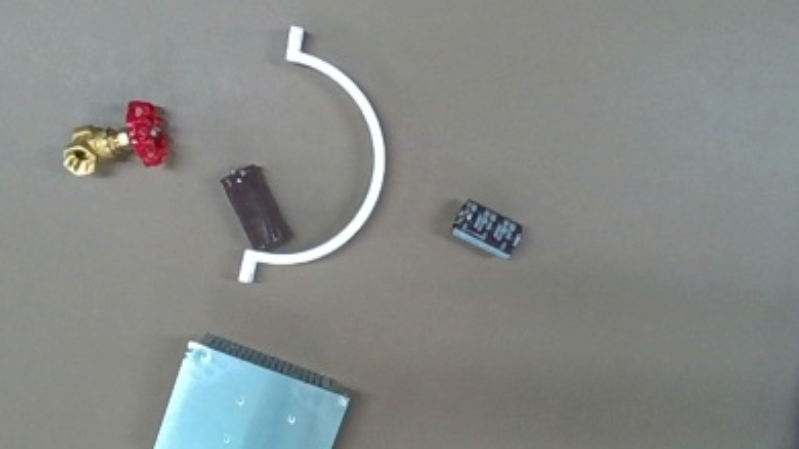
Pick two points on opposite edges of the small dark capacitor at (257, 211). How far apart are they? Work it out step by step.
Physical span ≈ 6.6 cm
Opposite edges: (237, 168), (273, 246)
Span in the image = sqrt((273 - 237)^2 + (246 - 168)^2) = 86 px
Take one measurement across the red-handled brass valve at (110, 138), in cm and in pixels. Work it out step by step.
Physical span ≈ 7.4 cm
Opposite edges: (69, 144), (167, 130)
Span in the image = sqrt((167 - 69)^2 + (144 - 130)^2) = 99 px
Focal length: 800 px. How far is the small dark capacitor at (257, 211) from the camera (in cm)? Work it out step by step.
Distance from the camera = focal length * physical span / span in the image = 800 * 6.6 / 86 = 61.4 cm
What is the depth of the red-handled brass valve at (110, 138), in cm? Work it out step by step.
Distance from the camera = focal length * physical span / span in the image = 800 * 7.4 / 99 = 59.8 cm
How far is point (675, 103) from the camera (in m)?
0.607
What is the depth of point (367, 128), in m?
0.620
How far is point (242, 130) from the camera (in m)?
0.624
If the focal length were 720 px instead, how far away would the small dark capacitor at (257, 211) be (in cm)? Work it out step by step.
Distance from the camera = focal length * physical span / span in the image = 720 * 6.6 / 86 = 55.3 cm
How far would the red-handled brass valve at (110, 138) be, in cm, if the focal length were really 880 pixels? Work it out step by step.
Distance from the camera = focal length * physical span / span in the image = 880 * 7.4 / 99 = 65.8 cm
